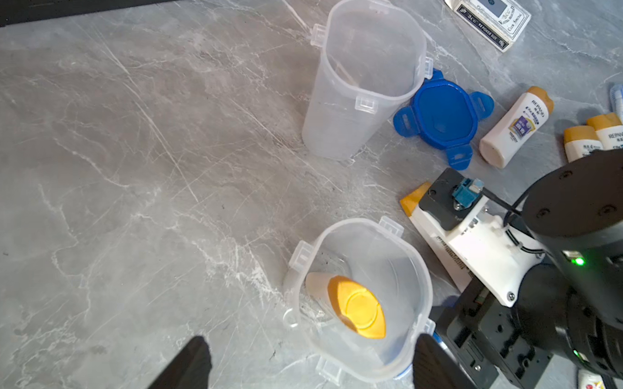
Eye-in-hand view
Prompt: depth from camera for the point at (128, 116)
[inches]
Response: 12.2 inches

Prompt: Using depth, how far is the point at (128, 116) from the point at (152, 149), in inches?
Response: 1.7 inches

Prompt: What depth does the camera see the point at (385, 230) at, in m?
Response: 0.185 metres

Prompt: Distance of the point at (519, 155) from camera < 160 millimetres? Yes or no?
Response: no

